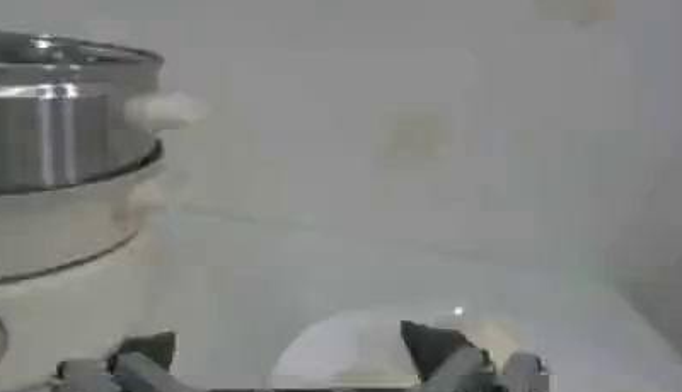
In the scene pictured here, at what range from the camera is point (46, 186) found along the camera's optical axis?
0.31m

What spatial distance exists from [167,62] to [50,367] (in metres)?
0.43

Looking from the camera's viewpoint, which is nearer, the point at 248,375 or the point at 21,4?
the point at 248,375

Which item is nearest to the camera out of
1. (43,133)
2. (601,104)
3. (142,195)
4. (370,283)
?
(43,133)

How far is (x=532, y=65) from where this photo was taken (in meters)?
0.66

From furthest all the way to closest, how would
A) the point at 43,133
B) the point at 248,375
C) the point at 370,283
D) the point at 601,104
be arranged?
the point at 601,104
the point at 370,283
the point at 248,375
the point at 43,133

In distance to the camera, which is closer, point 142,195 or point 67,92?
point 67,92

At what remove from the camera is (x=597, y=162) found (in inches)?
27.22

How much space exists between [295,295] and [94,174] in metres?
0.27

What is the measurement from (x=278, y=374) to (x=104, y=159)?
19.2cm

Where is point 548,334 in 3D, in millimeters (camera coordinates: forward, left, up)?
(561, -196, -134)

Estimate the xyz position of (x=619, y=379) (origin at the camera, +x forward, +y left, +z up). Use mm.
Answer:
(493, -230, -153)

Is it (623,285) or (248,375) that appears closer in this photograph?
(248,375)

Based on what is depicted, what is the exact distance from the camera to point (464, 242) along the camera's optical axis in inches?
28.55

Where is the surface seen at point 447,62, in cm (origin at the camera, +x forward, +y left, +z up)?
(66.3, -11.9, 15.3)

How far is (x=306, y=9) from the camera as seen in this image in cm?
65.4

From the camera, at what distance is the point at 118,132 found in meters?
0.35

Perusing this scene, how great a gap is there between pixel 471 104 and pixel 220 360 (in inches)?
16.45

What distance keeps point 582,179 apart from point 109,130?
0.56 metres

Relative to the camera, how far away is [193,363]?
42.3 centimetres

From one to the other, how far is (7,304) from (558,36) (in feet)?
1.98

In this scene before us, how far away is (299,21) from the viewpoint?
65.8cm

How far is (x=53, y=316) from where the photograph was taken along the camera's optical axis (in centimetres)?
34.4
